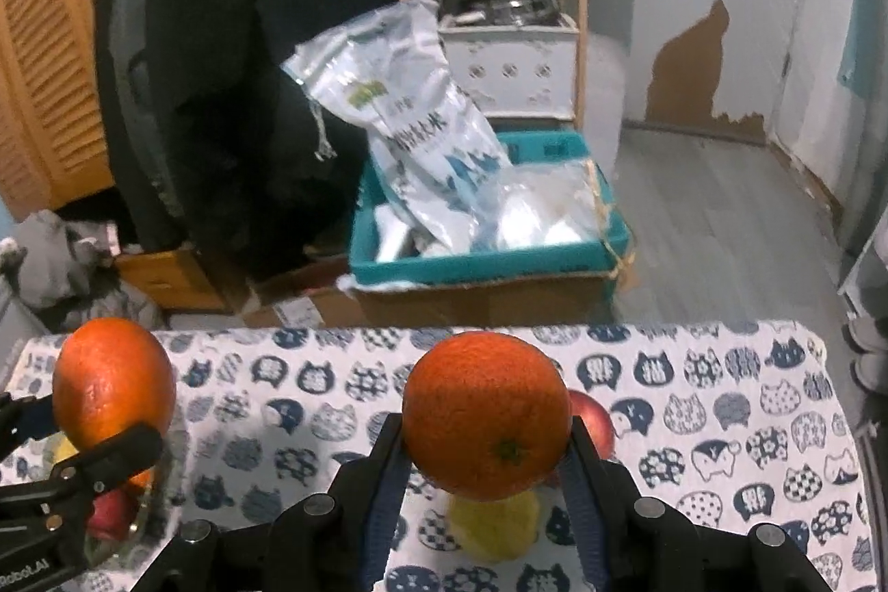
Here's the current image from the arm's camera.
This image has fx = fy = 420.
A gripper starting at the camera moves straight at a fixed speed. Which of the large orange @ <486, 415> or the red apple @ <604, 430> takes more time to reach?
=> the red apple
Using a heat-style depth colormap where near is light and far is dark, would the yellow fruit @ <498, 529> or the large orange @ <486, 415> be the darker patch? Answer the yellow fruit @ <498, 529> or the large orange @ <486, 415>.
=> the yellow fruit
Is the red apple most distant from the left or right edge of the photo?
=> left
